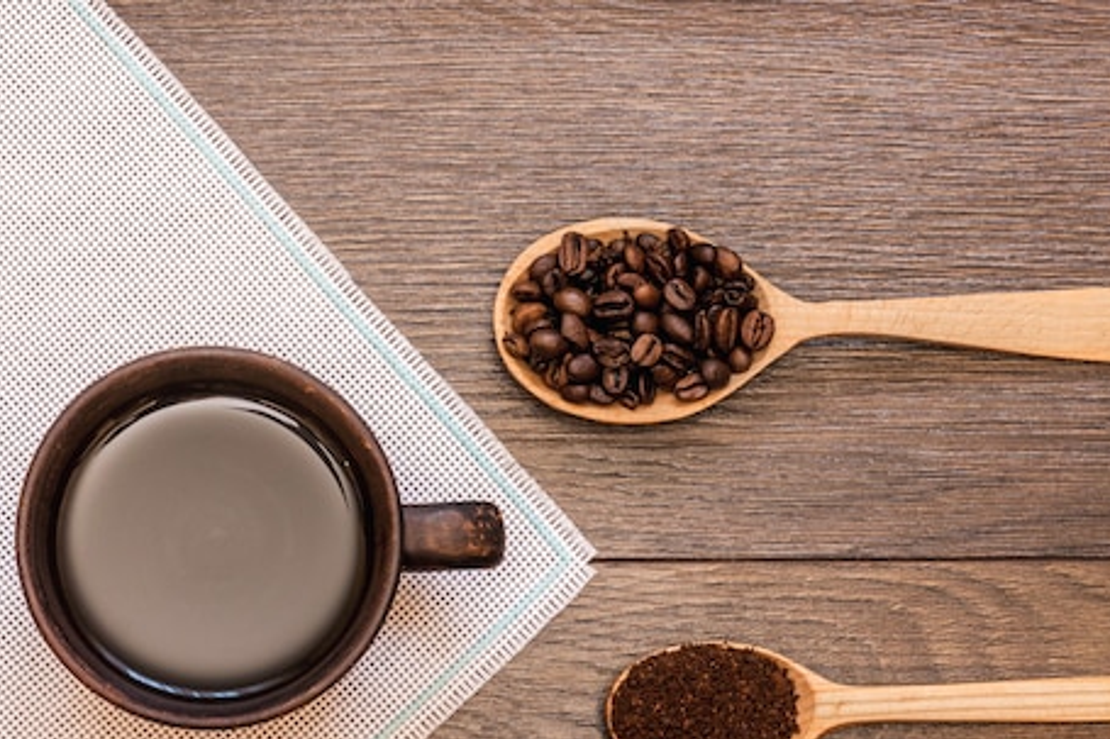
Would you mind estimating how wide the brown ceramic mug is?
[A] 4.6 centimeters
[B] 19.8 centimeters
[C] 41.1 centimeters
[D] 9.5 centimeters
[D] 9.5 centimeters

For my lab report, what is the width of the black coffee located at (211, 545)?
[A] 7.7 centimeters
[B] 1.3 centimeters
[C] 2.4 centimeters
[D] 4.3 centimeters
[A] 7.7 centimeters

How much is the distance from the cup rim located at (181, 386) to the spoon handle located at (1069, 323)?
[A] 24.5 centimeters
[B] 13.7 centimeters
[A] 24.5 centimeters

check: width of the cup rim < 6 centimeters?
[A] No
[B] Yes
[A] No

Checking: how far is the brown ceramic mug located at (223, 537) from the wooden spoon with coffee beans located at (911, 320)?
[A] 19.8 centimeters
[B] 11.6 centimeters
[A] 19.8 centimeters

